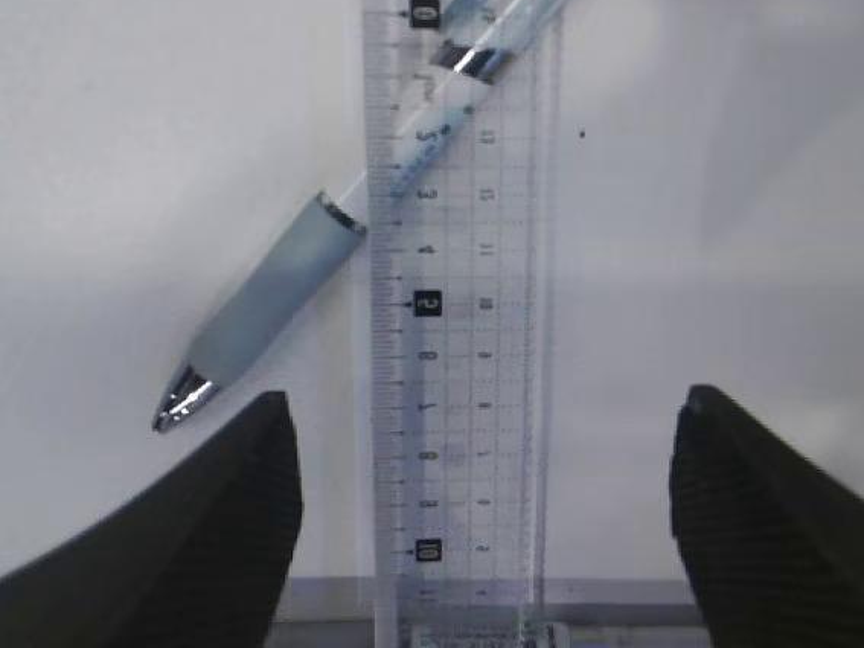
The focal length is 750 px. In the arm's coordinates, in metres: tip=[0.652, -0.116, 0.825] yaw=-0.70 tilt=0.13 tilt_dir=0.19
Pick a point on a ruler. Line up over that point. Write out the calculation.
Ruler: pixel (457, 313)
Where the gripper would land: (472, 349)
Offset right in the image ≈ -0.002 m
Offset up in the image ≈ 0.007 m
Image right, in the arm's axes = (cos(yaw), sin(yaw)) = (cos(-0.70), sin(-0.70)) = (0.765, -0.644)
Image up, in the arm's axes = (-sin(yaw), cos(yaw)) = (0.644, 0.765)
Move = offset right × image right + offset up × image up = -0.002 × (0.765, -0.644) + 0.007 × (0.644, 0.765) = (0.003, 0.007) m
Target = tip + move = (0.652, -0.116) + (0.003, 0.007) = (0.655, -0.109) m
Length of the move = √(0.003² + 0.007²) = 0.008 m
Lined up to begin with (within 0.02 m)? 0.008 < 0.02, so yes
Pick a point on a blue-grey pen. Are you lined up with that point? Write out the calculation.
Blue-grey pen: pixel (284, 288)
Where the gripper would land: (472, 349)
Offset right in the image ≈ -0.034 m
Offset up in the image ≈ 0.014 m
Image right, in the arm's axes = (cos(yaw), sin(yaw)) = (cos(-0.70), sin(-0.70)) = (0.765, -0.644)
Image up, in the arm's axes = (-sin(yaw), cos(yaw)) = (0.644, 0.765)
Move = offset right × image right + offset up × image up = -0.034 × (0.765, -0.644) + 0.014 × (0.644, 0.765) = (-0.017, 0.033) m
Target = tip + move = (0.652, -0.116) + (-0.017, 0.033) = (0.635, -0.083) m
Length of the move = √((-0.017)² + 0.033²) = 0.037 m
Lined up (within 0.02 m)? 0.037 ≥ 0.02, so no
